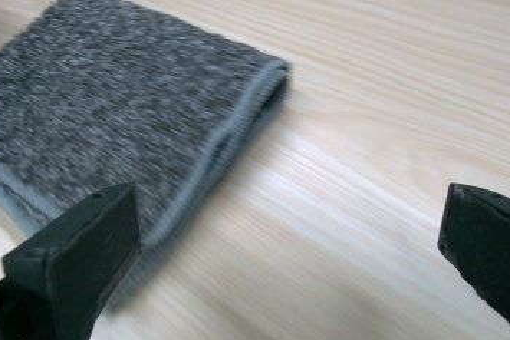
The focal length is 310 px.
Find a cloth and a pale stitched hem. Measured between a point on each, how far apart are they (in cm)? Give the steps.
Cloth: at (102, 108), depth ~ 14.8 cm
Pale stitched hem: at (224, 144), depth ~ 13.6 cm
Gap in the image plane ~ 6.3 cm
Depth gap = 14.8 - 13.6 = 1.2 cm
Distance = sqrt(gap in the image plane**2 + depth gap**2) = sqrt(6.3**2 + 1.2**2) = 6.4 cm
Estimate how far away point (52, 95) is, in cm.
15.5
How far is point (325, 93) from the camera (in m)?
0.178
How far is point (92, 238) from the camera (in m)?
0.066
